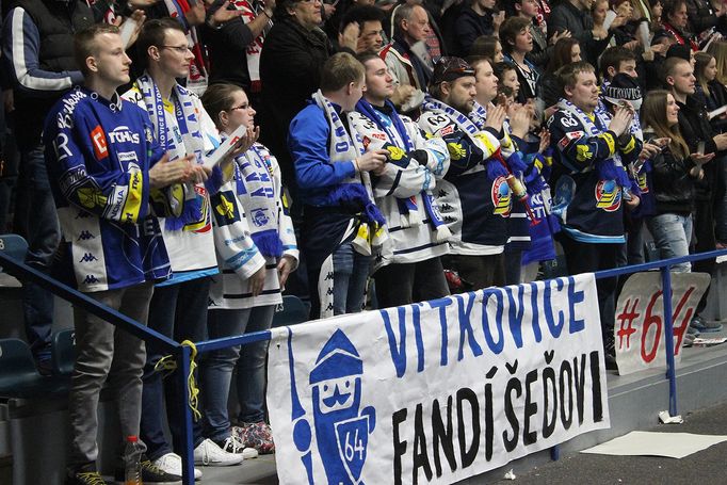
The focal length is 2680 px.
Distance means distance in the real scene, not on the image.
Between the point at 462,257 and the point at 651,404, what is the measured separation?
1.49 metres

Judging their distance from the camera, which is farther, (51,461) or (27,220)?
(27,220)

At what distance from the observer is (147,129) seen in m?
12.3

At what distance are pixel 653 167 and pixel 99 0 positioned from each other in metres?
5.99

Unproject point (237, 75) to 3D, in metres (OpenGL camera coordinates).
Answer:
(-0.82, 1.08, -17.31)

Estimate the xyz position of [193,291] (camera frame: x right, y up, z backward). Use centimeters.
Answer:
(-81, -23, -1272)

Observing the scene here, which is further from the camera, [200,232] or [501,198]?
[501,198]

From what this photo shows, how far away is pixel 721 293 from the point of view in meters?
23.1

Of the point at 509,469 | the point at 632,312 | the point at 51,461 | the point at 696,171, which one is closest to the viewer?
the point at 51,461

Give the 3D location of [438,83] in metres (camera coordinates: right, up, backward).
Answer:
(0.48, 1.01, -17.09)

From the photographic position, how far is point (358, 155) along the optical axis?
49.0 feet

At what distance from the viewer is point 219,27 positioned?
1700cm

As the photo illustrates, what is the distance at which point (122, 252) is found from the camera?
1158cm

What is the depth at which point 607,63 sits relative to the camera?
22.1 m

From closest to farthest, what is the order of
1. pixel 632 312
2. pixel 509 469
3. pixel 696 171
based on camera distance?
pixel 509 469 < pixel 632 312 < pixel 696 171

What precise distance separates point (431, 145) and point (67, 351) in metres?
3.59

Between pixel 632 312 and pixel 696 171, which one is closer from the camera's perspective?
pixel 632 312

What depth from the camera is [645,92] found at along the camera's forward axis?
25219mm

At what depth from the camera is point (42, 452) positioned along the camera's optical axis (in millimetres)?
11656

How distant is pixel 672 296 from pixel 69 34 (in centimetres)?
453

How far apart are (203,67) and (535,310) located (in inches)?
148

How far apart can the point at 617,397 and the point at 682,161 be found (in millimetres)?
5278

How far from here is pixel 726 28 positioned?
1248 inches
